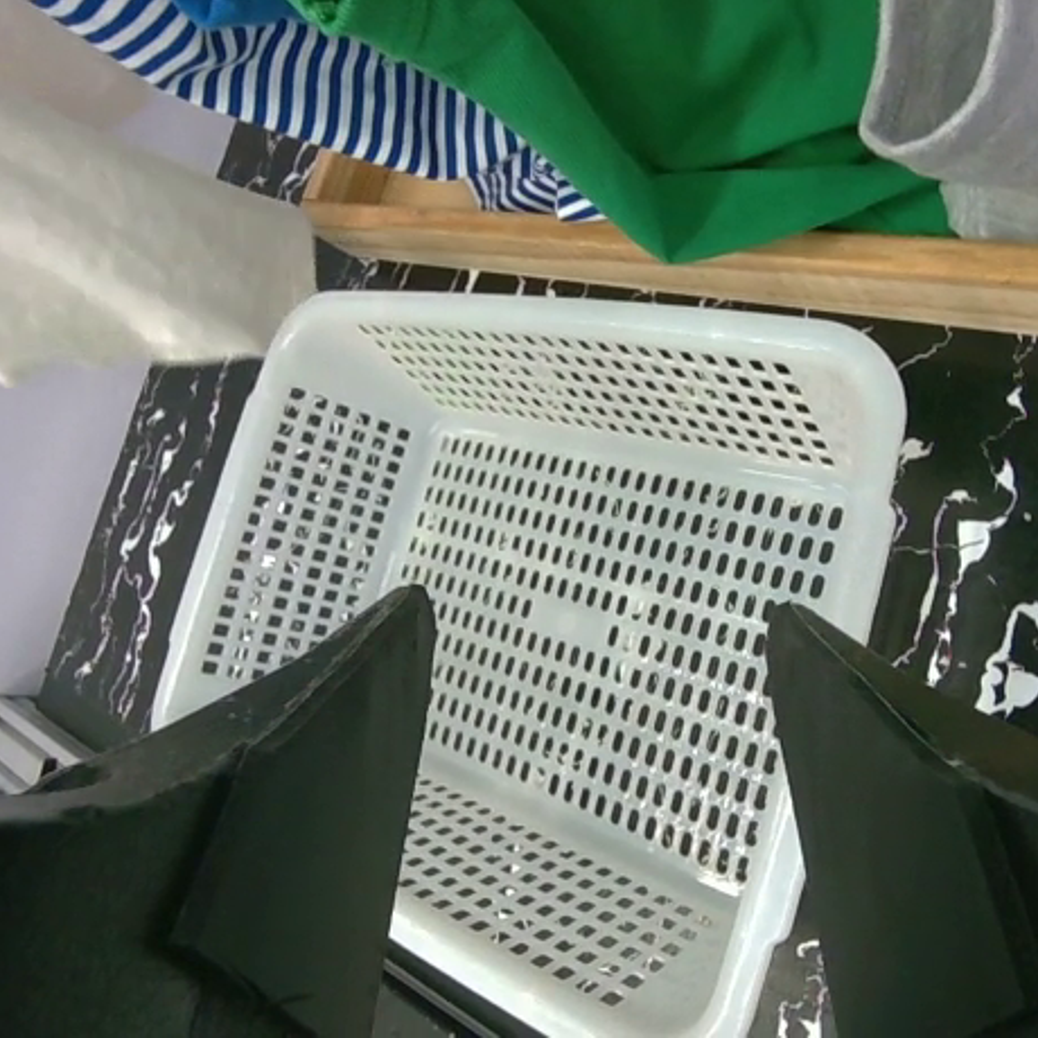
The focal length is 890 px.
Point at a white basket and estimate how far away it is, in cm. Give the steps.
Location: (617, 314)
Endpoints: (430, 964), (604, 301)
Apparent size = sqrt((604 - 430)**2 + (964 - 301)**2) = 685 px
True size ~ 26.9 cm
Depth = focal length * true size / apparent size = 890 * 26.9 / 685 = 35.0 cm
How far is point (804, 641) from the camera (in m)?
0.122
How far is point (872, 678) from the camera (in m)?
0.104
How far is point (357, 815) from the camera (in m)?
0.108
